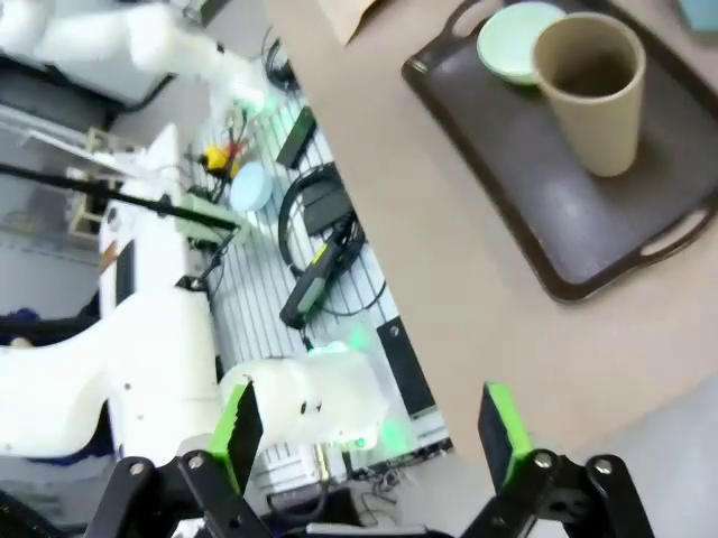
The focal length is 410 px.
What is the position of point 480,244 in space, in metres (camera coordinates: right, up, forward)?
(0.127, 0.037, 0.431)

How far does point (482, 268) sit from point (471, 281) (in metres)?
0.019

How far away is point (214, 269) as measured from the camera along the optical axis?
960mm

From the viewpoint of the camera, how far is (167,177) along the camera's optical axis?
1083 mm

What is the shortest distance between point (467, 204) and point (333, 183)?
37.0cm

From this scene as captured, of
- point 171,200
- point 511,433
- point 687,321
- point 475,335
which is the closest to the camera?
point 511,433

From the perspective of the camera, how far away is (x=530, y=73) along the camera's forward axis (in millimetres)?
366

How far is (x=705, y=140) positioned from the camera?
29.1cm

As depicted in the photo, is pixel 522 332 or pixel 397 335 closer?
pixel 522 332

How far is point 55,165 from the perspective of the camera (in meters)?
2.590

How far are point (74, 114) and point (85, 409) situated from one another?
5.251m

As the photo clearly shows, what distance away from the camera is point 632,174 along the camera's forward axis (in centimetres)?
33.8

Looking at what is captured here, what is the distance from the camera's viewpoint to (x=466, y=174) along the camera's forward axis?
0.454 m

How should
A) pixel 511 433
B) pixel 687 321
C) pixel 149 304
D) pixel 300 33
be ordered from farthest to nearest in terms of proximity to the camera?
pixel 300 33
pixel 149 304
pixel 687 321
pixel 511 433

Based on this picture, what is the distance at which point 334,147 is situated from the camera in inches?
23.15

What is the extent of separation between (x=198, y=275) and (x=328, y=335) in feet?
1.428

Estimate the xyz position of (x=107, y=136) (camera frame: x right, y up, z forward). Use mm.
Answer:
(-2300, 1273, 2980)

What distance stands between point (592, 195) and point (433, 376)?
25.8 centimetres

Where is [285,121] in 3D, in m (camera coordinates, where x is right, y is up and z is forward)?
(-0.186, 0.370, 0.900)

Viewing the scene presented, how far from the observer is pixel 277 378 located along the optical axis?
0.485 m

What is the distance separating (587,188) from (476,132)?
0.151 m

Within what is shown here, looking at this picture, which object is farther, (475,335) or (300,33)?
(300,33)

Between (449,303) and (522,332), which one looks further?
(449,303)
